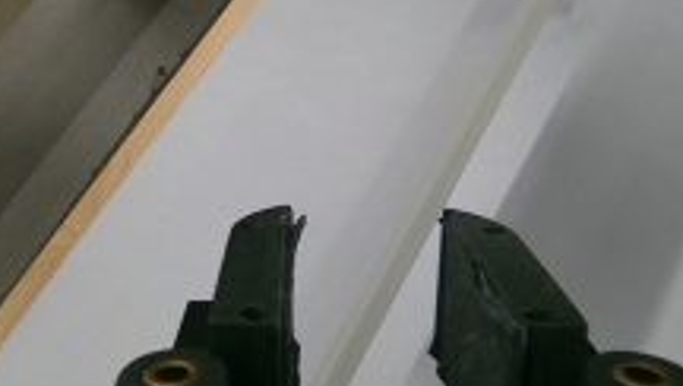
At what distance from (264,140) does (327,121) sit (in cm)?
4.4

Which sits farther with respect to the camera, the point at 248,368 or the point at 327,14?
the point at 327,14

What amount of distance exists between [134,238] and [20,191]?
128.5cm

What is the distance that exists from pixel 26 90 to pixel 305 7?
155.0 centimetres

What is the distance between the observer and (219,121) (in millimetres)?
473

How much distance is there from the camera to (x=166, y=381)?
0.070m

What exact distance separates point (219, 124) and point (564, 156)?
229mm

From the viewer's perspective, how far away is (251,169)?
43.4cm

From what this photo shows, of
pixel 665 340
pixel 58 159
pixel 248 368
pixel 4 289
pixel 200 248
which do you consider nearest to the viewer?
pixel 248 368

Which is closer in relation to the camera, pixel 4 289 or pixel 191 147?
pixel 191 147

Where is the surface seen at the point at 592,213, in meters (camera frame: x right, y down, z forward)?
(0.117, 0.010, 0.330)

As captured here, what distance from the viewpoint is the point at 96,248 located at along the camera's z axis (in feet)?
1.462

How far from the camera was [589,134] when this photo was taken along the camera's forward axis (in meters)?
0.356

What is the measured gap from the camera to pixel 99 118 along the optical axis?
160.9 centimetres

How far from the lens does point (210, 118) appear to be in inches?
18.83

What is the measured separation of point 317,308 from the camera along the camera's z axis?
35.5cm

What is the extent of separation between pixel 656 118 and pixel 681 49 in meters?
0.046

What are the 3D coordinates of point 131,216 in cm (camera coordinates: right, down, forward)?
(-14.1, 1.6, 45.0)

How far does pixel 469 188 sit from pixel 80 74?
160.9 centimetres

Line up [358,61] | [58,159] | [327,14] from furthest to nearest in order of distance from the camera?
[58,159], [327,14], [358,61]

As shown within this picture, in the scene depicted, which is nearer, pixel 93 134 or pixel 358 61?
pixel 358 61

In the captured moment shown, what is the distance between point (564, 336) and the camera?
7.6 centimetres

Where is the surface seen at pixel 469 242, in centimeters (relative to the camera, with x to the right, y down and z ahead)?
(1.7, 0.7, 9.5)
